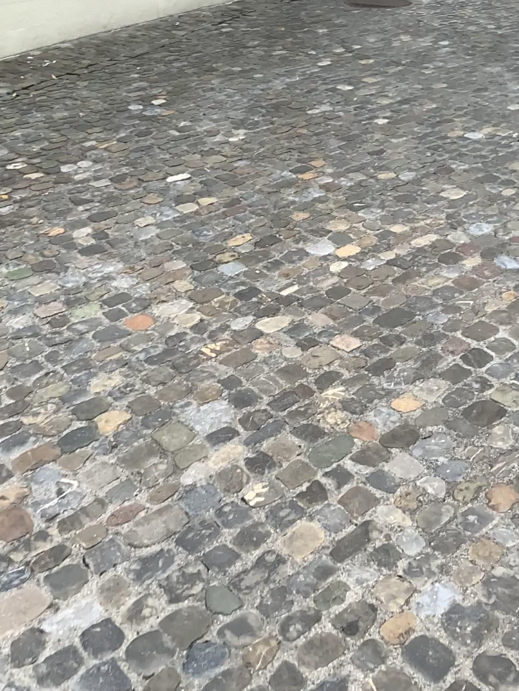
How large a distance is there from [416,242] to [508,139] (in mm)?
1560

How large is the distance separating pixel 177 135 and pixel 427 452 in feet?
9.50

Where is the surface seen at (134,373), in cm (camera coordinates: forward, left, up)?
(240, 40, -9)

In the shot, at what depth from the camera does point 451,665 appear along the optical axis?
5.16ft

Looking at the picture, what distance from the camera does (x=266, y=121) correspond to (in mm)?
4617

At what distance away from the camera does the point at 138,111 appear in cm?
482

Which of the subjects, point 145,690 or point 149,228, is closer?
point 145,690

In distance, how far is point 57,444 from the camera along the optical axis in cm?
213

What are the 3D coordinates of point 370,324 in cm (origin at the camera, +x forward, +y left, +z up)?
(266, -39, 8)

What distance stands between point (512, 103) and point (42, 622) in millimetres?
4528

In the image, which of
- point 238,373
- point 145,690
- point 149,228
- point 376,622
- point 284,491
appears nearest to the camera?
point 145,690

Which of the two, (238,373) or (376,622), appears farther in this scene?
(238,373)

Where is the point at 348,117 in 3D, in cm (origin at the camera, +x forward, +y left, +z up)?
(468, -55, 141)

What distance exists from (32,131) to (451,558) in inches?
145

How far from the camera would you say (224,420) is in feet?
7.29

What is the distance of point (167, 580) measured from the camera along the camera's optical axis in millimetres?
1740

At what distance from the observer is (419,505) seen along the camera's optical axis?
1949mm

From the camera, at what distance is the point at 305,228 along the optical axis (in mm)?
3321

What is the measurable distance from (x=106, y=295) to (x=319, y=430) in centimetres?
106

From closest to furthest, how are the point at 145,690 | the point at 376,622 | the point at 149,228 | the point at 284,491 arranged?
the point at 145,690 < the point at 376,622 < the point at 284,491 < the point at 149,228

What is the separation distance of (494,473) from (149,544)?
937mm

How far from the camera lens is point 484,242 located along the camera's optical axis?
10.6 feet
